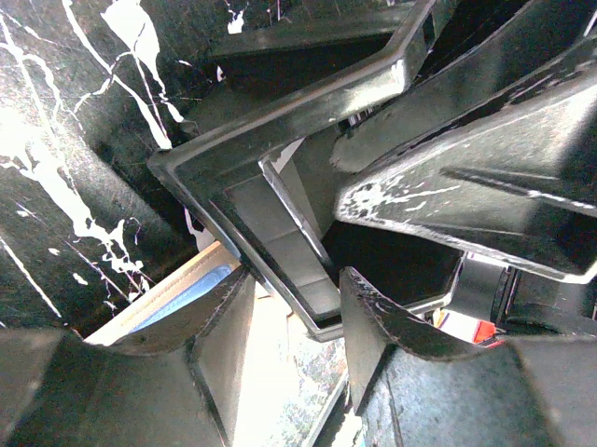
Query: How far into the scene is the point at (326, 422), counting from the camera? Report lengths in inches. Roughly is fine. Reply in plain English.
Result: The camera is separated from the point at (326, 422) by 11 in.
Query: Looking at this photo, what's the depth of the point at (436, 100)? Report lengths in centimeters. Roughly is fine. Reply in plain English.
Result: The camera is separated from the point at (436, 100) by 13 cm.
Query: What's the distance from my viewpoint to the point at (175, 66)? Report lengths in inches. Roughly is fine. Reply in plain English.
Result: Looking through the camera, the point at (175, 66) is about 5 in away.
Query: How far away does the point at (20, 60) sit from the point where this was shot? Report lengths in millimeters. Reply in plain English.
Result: From the lens, the point at (20, 60) is about 89 mm away.
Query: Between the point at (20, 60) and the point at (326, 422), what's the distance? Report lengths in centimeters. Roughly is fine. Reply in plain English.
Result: The point at (20, 60) and the point at (326, 422) are 29 cm apart.
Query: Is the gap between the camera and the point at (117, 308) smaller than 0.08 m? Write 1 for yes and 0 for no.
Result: 0
